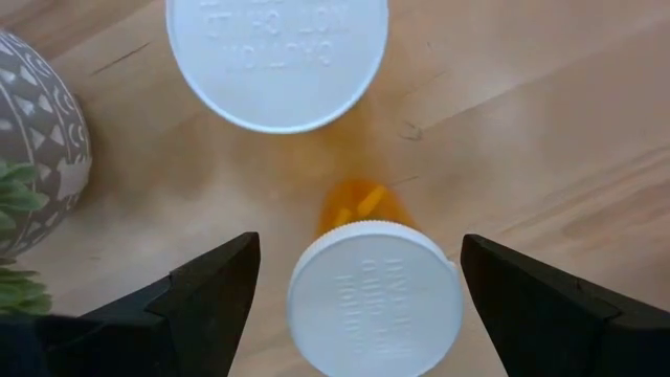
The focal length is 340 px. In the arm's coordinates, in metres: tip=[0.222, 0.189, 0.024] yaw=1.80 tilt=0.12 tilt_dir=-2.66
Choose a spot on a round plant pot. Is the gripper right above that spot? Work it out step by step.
Round plant pot: pixel (39, 141)
Going straight down, the gripper lands at: (368, 250)
Offset right in the image ~ -0.101 m
Offset up in the image ~ 0.035 m
Image right, in the arm's axes = (cos(yaw), sin(yaw)) = (cos(1.80), sin(1.80)) = (-0.227, 0.974)
Image up, in the arm's axes = (-sin(yaw), cos(yaw)) = (-0.974, -0.227)
Move = offset right * image right + offset up * image up = -0.101 * (-0.227, 0.974) + 0.035 * (-0.974, -0.227) = (-0.011, -0.106) m
Target = tip + move = (0.222, 0.189) + (-0.011, -0.106) = (0.211, 0.083) m
Length of the move = sqrt((-0.011)**2 + (-0.106)**2) = 0.107 m
Lined up (within 0.02 m)? 0.107 >= 0.02, so no
